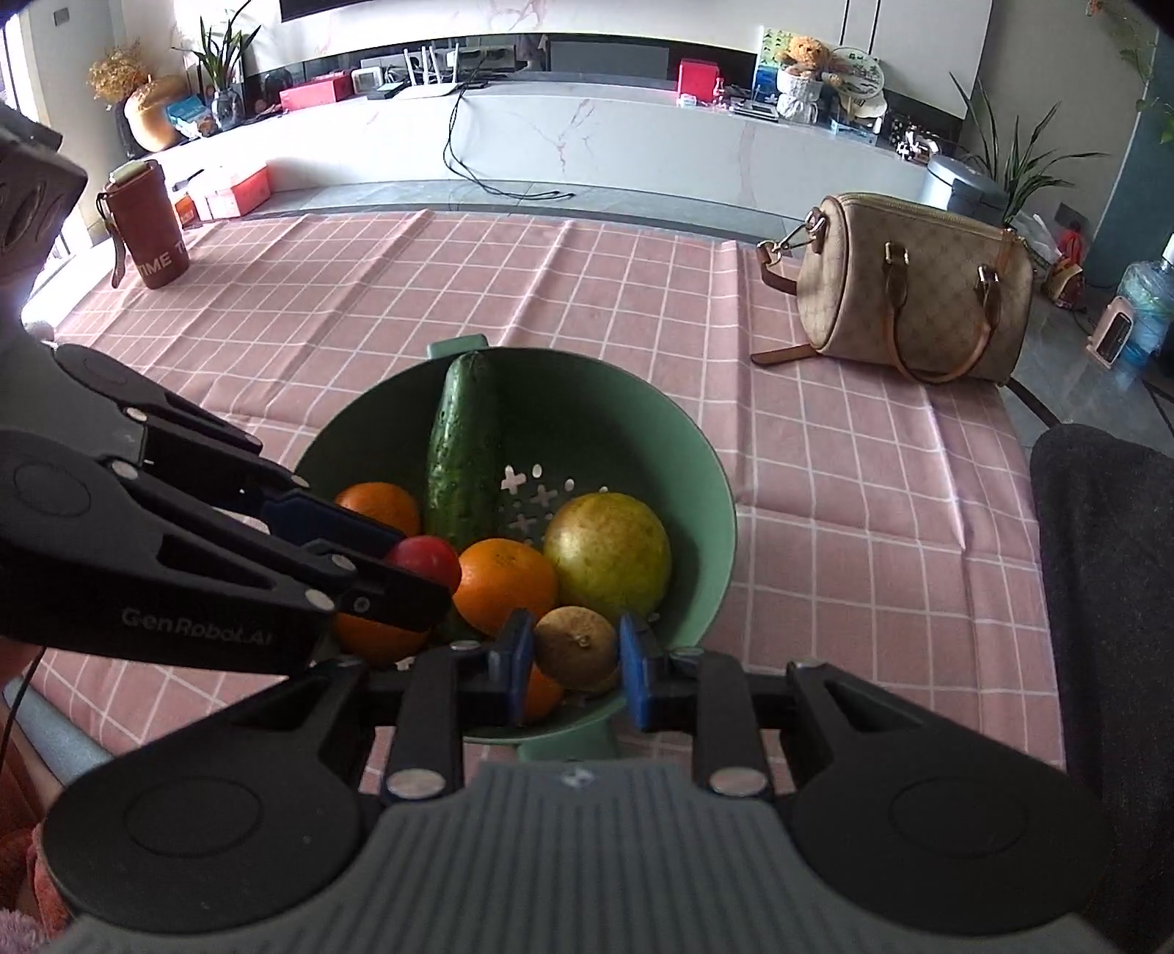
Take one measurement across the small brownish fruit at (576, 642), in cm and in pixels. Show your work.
Actual span ≈ 2.3 cm
Edge pixels: (576, 606), (576, 693)
Span in pixels = 693 − 606 = 87 px
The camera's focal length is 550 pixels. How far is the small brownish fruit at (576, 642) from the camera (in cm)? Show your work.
Depth = focal length × actual span ÷ span in pixels = 550 × 2.3 ÷ 87 = 14.5 cm
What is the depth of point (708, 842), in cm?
4.5
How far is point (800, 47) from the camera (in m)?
1.130
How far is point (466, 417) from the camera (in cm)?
25.0
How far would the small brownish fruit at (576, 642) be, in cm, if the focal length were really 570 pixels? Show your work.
Depth = focal length × actual span ÷ span in pixels = 570 × 2.3 ÷ 87 = 15.1 cm
